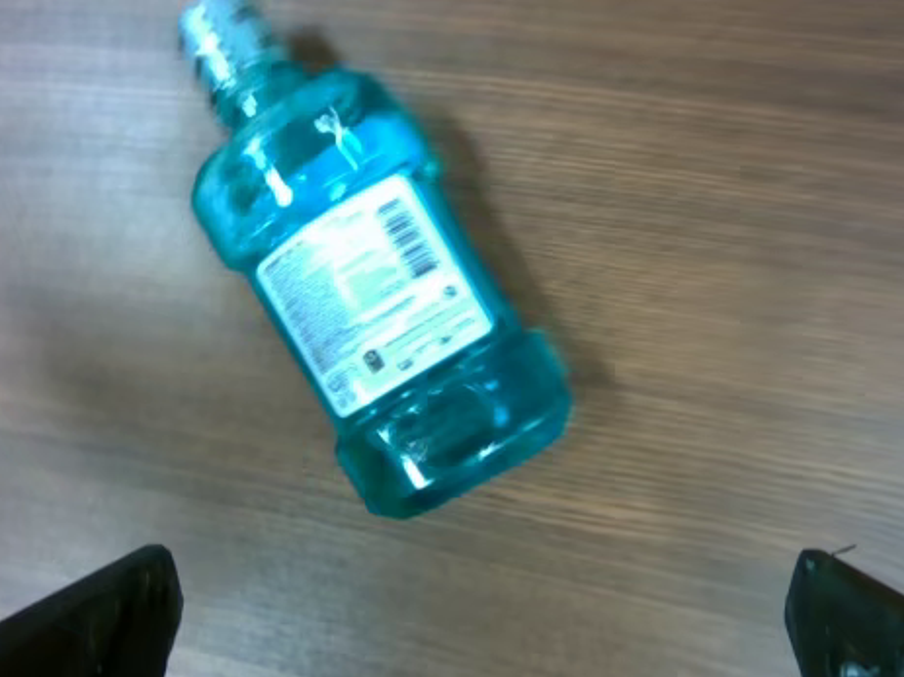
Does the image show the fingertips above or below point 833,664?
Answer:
Above.
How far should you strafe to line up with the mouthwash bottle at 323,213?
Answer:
Left: 1.9in.
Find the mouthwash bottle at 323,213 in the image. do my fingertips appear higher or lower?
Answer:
Lower.
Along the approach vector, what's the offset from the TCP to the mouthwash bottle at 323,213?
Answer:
4.7in.
